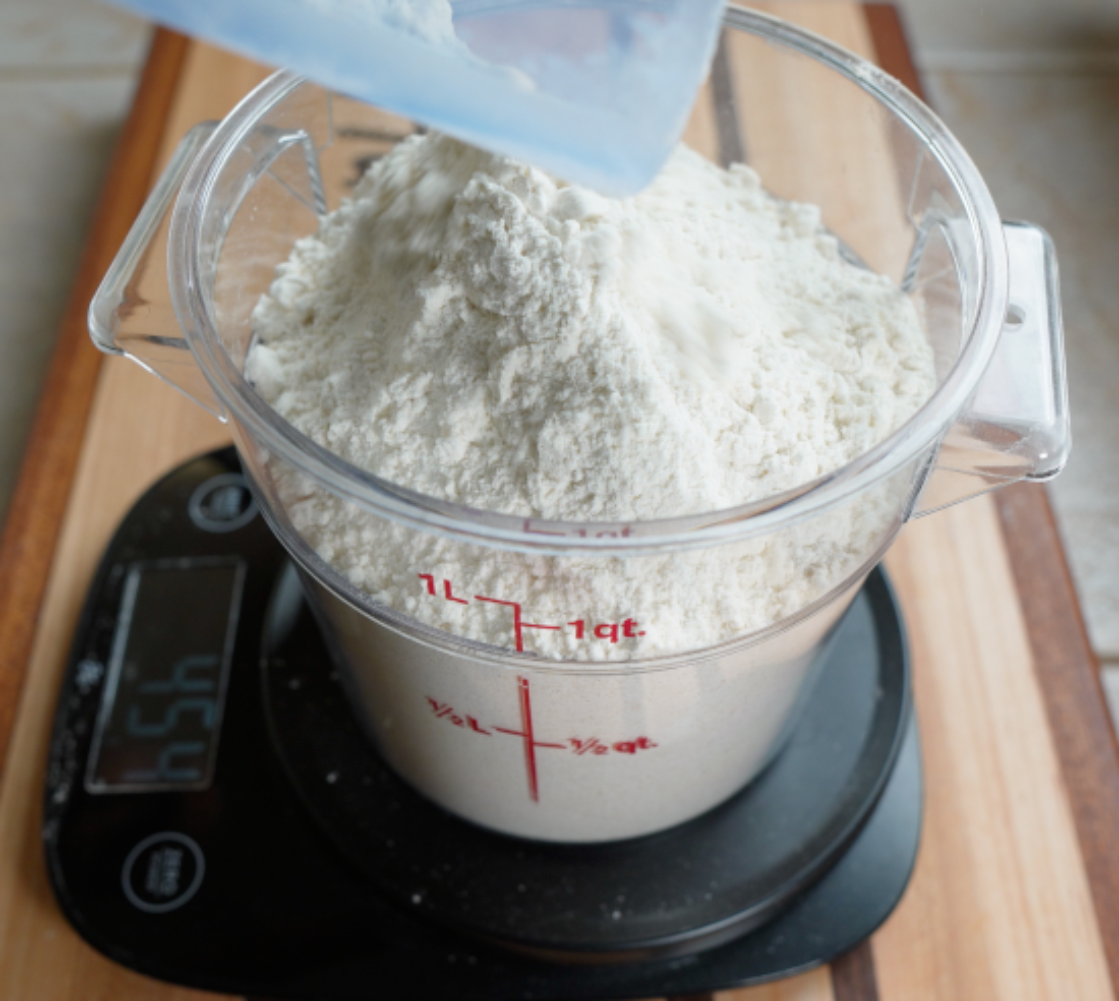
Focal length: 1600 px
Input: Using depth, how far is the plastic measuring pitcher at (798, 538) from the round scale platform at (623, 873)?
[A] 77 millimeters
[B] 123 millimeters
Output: B
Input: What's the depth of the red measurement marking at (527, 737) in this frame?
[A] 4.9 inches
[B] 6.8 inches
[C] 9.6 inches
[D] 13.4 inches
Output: D
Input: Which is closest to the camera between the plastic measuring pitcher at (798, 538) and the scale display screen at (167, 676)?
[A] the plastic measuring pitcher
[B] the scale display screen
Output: A
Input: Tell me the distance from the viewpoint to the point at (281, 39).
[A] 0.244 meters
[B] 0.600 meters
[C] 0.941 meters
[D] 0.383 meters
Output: A
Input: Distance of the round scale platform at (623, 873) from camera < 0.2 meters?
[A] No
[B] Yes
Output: A
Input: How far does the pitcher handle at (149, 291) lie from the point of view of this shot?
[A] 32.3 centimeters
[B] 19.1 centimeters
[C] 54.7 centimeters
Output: A
